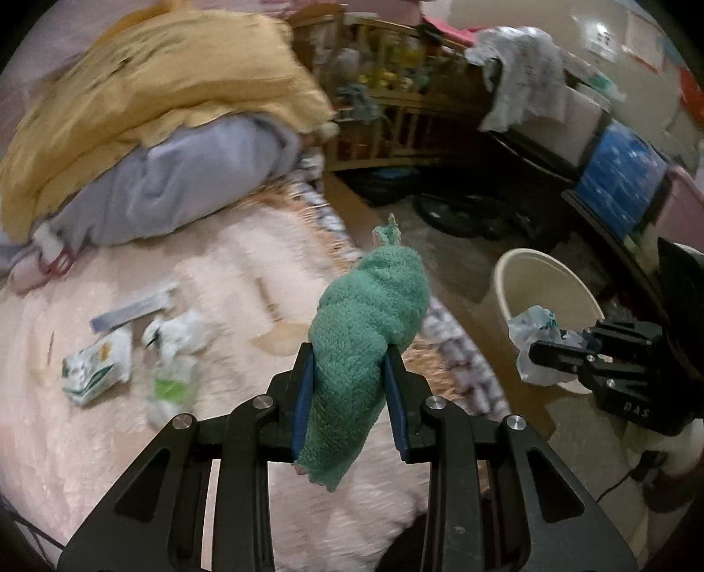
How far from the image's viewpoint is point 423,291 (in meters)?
0.12

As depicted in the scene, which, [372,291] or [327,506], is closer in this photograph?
[372,291]

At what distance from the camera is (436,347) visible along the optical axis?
0.805ft

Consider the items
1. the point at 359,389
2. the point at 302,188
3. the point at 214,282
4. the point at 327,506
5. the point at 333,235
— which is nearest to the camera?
the point at 359,389

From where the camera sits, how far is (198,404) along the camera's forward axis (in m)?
0.21

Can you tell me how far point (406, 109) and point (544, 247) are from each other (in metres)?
0.80

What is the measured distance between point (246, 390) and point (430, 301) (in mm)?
206

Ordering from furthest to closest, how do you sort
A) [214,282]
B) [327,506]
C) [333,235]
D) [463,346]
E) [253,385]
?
[333,235]
[214,282]
[463,346]
[253,385]
[327,506]

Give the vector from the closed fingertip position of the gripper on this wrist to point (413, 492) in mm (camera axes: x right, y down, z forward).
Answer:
(53, 131, 37)

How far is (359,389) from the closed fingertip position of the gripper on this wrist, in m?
0.03

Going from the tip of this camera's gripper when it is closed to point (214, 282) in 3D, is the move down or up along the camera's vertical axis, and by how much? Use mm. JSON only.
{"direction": "up", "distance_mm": 40}

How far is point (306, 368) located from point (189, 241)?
0.33m

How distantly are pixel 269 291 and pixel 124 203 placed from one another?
263 mm

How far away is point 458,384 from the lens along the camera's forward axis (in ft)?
0.74

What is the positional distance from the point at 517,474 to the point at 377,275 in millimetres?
96

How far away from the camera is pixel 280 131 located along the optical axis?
33.3 cm

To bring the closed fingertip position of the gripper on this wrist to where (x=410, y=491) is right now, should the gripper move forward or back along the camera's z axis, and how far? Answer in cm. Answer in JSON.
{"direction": "forward", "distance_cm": 3.7}

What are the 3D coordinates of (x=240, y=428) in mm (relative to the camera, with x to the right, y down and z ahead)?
(-30, 40, 65)

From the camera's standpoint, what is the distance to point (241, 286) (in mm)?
292

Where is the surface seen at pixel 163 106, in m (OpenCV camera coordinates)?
(-0.252, -0.247, 0.241)

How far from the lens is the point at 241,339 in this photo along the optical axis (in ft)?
0.81

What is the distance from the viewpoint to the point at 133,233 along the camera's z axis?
30.2 cm

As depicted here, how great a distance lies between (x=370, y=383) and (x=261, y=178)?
0.35m

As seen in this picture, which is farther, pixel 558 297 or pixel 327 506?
pixel 558 297

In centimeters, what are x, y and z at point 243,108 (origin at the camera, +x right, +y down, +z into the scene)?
(-14.6, -24.9, 29.7)

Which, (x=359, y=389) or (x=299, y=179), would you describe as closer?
(x=359, y=389)

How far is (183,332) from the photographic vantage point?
235 mm
